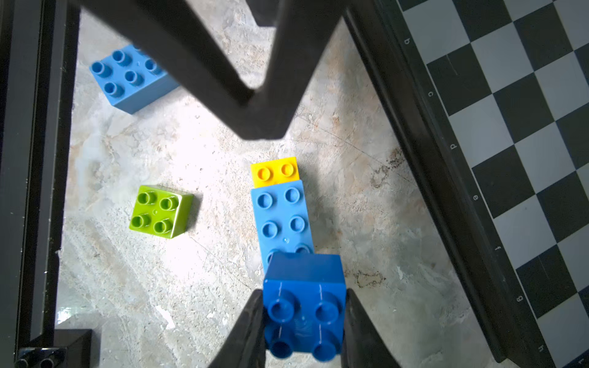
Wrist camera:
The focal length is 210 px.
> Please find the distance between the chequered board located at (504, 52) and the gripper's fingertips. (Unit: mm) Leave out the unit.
216
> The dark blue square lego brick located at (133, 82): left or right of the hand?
left
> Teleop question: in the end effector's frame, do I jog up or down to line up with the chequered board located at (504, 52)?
up
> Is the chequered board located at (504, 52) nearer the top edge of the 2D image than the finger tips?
yes
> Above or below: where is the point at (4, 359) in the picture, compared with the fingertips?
below
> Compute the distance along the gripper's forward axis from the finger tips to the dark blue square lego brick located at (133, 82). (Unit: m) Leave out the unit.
0.100
